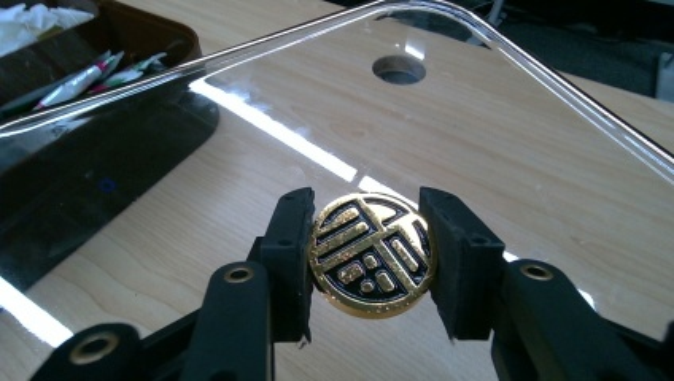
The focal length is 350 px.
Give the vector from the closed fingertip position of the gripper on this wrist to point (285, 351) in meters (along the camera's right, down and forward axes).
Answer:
(-0.034, 0.071, 0.057)

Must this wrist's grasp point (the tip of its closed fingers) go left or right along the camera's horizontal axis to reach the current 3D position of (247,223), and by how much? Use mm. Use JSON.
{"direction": "left", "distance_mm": 64}

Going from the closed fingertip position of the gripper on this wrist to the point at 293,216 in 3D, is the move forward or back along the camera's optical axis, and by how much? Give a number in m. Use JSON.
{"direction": "back", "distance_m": 0.027}

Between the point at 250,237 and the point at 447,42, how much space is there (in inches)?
11.45

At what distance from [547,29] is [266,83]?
184.9 cm

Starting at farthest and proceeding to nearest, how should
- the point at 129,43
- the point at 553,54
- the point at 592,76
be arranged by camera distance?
the point at 553,54, the point at 592,76, the point at 129,43

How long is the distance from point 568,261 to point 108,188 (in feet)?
0.91

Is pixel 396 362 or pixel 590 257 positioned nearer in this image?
pixel 396 362

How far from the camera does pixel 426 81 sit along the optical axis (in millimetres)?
313

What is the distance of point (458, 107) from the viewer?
0.29 meters

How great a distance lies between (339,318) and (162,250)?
0.11 m

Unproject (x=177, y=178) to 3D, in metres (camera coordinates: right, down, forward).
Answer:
(-0.109, -0.009, 0.237)

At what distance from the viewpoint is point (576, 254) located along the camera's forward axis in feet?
0.68

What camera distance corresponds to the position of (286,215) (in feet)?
0.28

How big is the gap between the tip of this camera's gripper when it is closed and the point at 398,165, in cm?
14.4

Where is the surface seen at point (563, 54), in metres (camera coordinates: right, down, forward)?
(1.007, -0.605, 1.510)

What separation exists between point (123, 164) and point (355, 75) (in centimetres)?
20.5

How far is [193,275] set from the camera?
0.19m

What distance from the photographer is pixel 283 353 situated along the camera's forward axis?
0.554 ft

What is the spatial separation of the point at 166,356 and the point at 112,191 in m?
0.18

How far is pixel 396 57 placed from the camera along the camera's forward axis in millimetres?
337

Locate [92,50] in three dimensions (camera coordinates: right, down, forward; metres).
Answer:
(-0.198, -0.116, 0.279)

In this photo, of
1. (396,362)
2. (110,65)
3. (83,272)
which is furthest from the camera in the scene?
(110,65)

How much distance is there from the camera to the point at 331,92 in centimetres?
30.1

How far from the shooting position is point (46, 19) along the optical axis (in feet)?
0.91

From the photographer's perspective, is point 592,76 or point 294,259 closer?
point 294,259

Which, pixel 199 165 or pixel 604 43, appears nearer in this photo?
pixel 199 165
